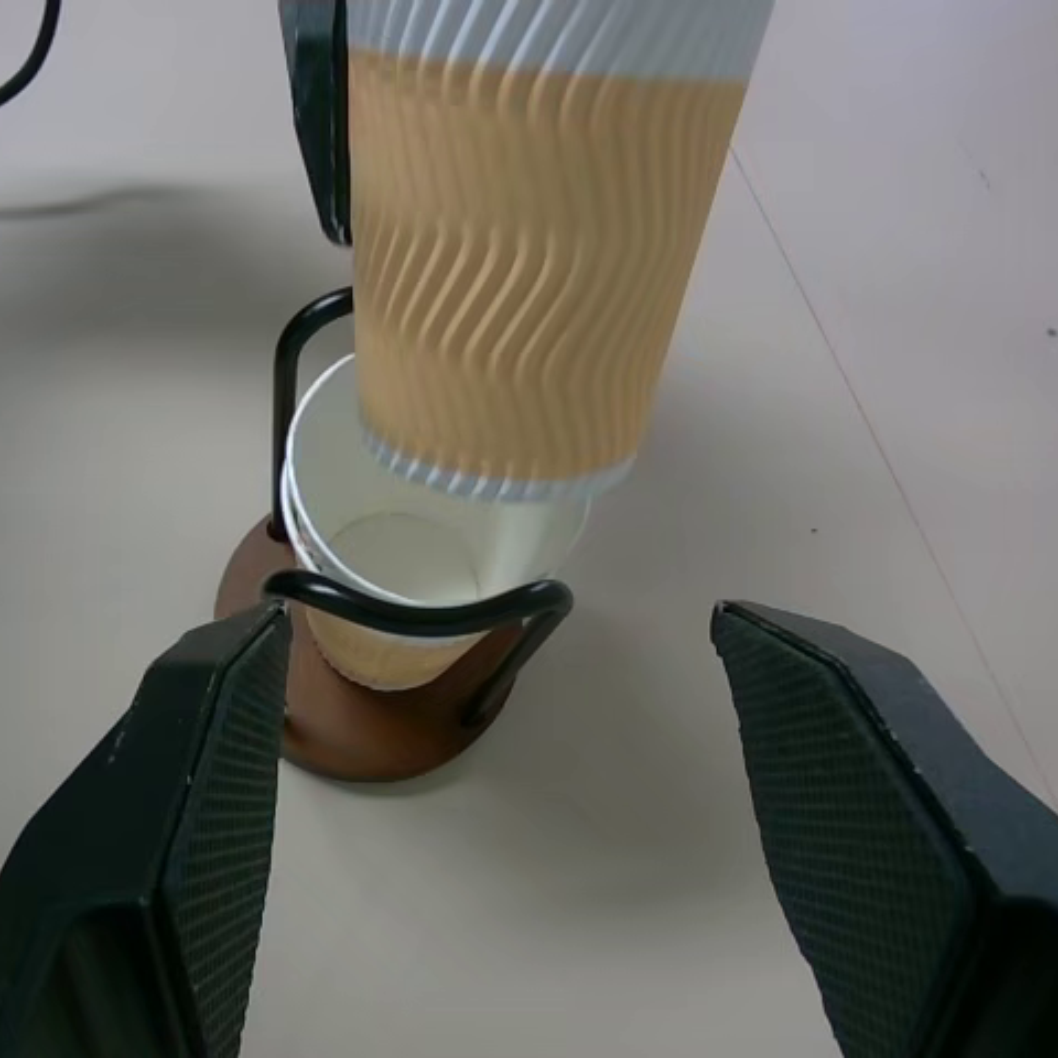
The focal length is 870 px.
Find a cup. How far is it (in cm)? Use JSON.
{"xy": [541, 142], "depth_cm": 11.9}
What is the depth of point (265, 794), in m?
0.086
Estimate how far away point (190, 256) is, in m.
0.359
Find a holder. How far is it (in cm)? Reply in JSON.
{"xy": [349, 732], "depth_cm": 27.6}
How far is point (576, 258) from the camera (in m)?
0.130
